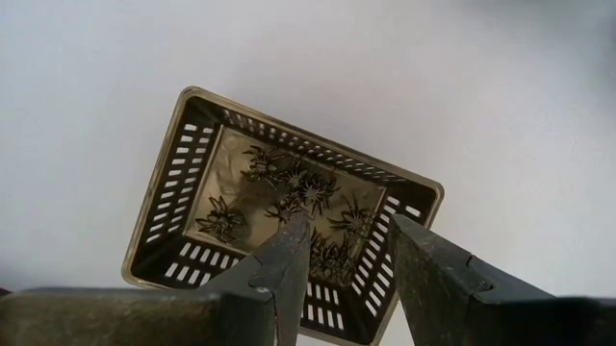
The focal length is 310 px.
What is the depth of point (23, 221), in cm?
20.8
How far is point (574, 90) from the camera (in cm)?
24.1
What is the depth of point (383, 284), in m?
0.196
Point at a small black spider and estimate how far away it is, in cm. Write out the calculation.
Location: (356, 221)
Opposite edges: (342, 211), (367, 231)
Span in the image = sqrt((367 - 342)^2 + (231 - 211)^2) = 32 px
Physical span ≈ 2.4 cm
Distance = focal length * physical span / span in the image = 310 * 2.4 / 32 = 23.2 cm
